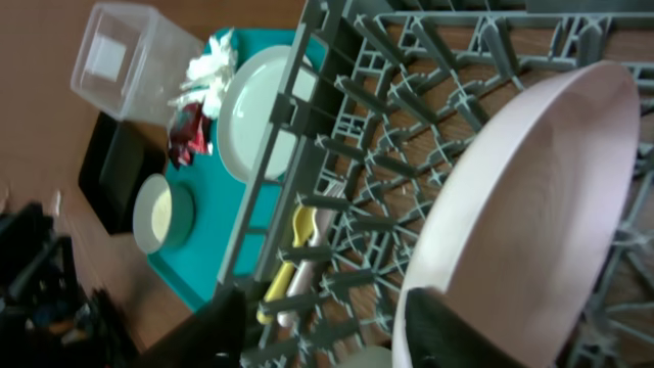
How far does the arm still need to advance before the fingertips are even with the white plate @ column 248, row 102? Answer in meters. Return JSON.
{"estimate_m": 0.410}

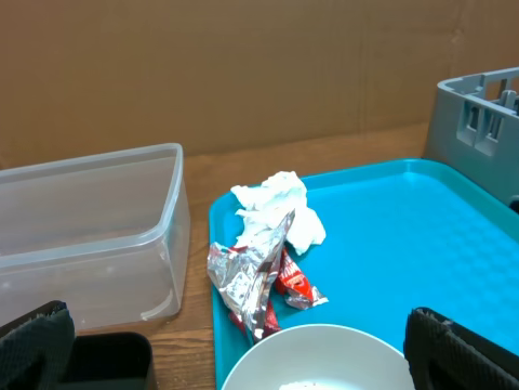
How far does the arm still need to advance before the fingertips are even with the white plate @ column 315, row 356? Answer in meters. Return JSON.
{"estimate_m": 0.088}

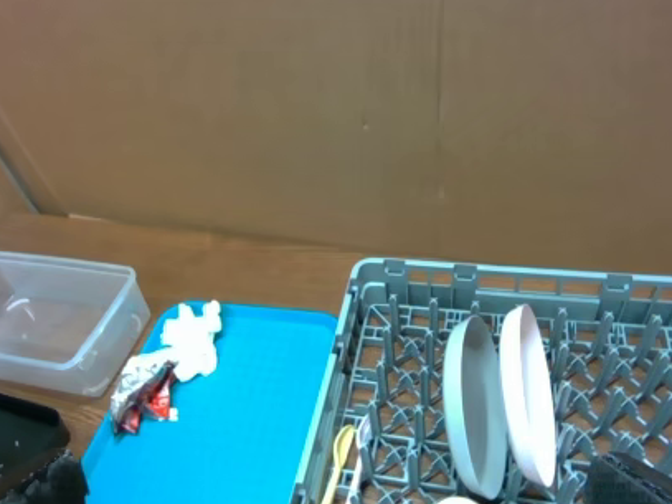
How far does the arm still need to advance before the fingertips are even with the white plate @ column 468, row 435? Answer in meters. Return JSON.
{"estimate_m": 0.328}

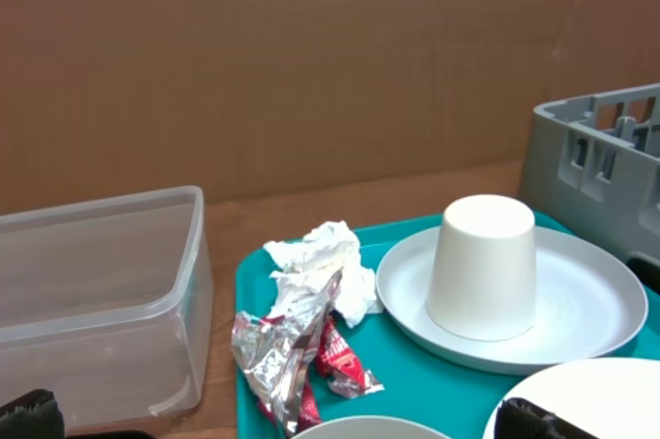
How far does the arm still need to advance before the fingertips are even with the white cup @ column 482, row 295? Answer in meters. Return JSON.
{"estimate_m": 0.192}

